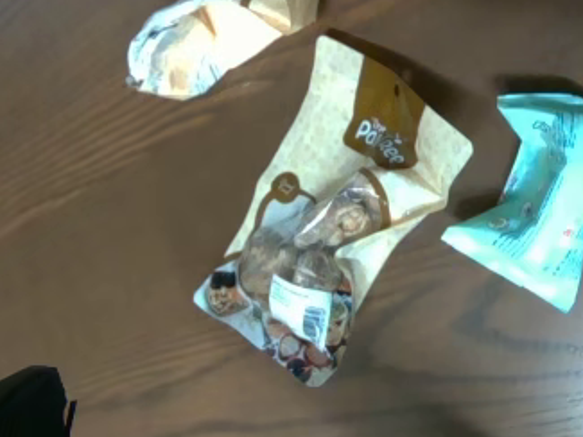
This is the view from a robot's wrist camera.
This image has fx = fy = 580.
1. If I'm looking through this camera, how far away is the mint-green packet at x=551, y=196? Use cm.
About 30.6 centimetres.
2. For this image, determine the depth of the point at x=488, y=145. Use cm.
About 36.7 centimetres.
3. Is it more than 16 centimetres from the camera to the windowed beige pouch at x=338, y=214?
Yes.
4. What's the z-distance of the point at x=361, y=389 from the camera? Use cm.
About 42.4 centimetres.
